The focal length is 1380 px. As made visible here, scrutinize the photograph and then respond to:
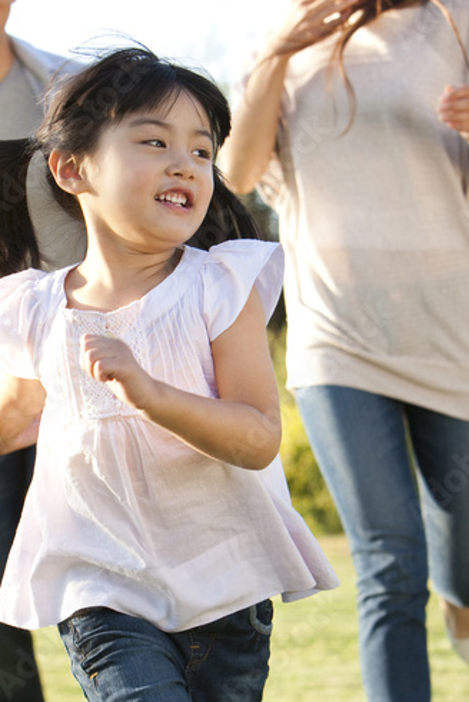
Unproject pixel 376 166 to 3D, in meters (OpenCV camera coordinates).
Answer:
(0.36, -0.47, 3.62)

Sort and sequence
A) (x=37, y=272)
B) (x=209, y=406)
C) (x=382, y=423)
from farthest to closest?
(x=382, y=423), (x=37, y=272), (x=209, y=406)

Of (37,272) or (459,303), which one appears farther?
(459,303)

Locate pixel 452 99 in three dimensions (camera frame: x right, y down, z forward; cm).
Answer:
(52, -60, 336)

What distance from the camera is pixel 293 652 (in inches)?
310

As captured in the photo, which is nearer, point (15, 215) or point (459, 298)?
point (15, 215)

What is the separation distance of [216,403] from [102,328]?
30 cm

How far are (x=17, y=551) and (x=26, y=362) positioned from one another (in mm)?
340

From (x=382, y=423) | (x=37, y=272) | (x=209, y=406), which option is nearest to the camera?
(x=209, y=406)

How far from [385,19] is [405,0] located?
0.23 ft

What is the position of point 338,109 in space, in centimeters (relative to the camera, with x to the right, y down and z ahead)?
(27, -63, 366)

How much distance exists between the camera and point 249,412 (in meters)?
2.25

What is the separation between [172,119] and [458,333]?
4.71ft

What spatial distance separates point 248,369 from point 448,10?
1.66 metres

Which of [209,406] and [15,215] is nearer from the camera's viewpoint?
[209,406]

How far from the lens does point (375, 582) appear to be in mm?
3499

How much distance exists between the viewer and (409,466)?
354cm

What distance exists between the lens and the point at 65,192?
2.69m

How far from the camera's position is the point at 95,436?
233 centimetres

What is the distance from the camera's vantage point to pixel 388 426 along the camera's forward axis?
11.7 feet

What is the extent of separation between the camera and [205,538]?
2.32 meters

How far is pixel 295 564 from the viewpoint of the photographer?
2.35m

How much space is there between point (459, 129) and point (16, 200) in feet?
3.82
